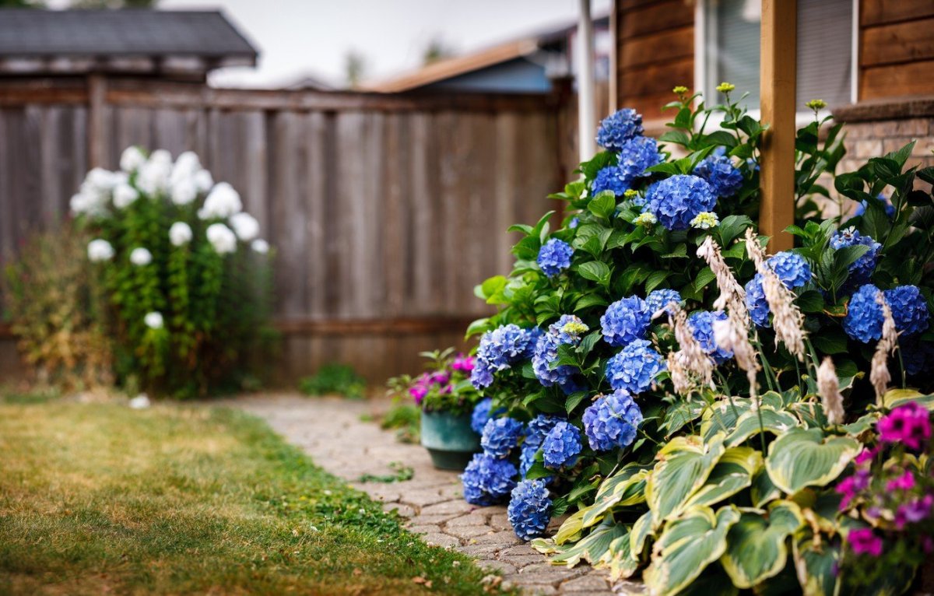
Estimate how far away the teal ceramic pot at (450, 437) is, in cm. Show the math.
Endpoints: (449, 412), (449, 471)
Real span ≈ 26.6 cm
Span in pixels = 471 - 412 = 59 px
Focal length ≈ 900 px
Depth = focal length · real span / span in pixels = 900 · 26.6 / 59 = 405.8 cm
